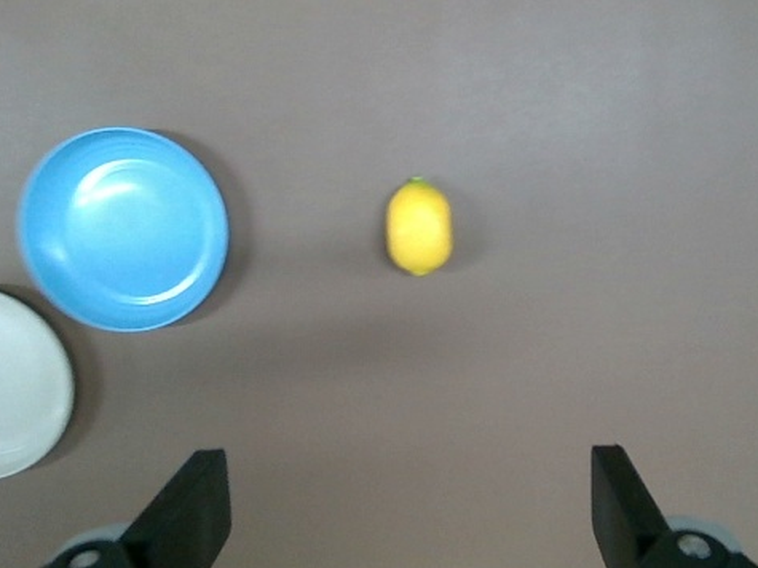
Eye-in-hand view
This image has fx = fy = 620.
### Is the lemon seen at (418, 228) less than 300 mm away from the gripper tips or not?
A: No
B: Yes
A

